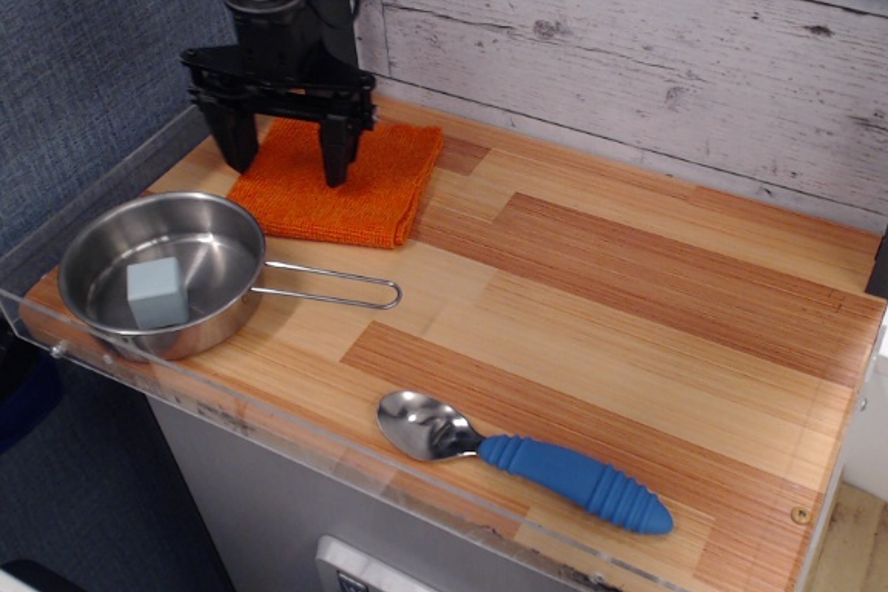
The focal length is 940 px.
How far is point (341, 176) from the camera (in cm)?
50.6
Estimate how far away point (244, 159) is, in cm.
52.2
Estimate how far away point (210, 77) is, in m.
0.49
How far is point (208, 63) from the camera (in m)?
0.48
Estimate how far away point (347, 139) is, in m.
0.49
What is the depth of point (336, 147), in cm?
49.0
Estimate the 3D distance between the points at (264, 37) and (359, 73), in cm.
5.1
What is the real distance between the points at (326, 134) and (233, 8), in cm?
7.9
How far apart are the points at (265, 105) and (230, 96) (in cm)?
1.9
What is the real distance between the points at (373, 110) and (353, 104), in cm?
1.1
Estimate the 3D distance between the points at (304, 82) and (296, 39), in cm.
2.2
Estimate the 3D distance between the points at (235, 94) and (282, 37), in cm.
5.7
